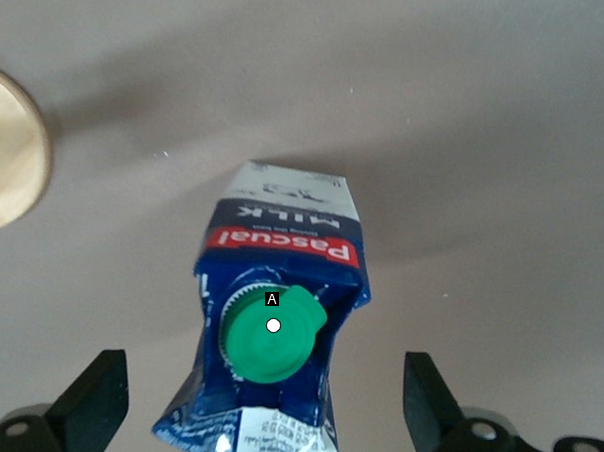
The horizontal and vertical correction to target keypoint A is 0.3 cm to the right and 2.3 cm up.
